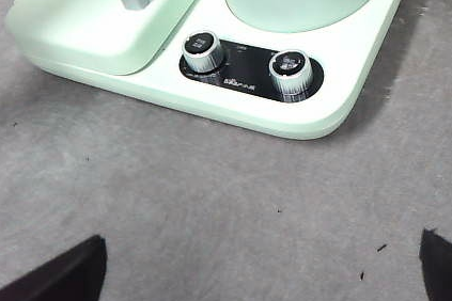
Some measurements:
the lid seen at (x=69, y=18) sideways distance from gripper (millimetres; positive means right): -179
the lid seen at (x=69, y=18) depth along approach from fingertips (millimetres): 354
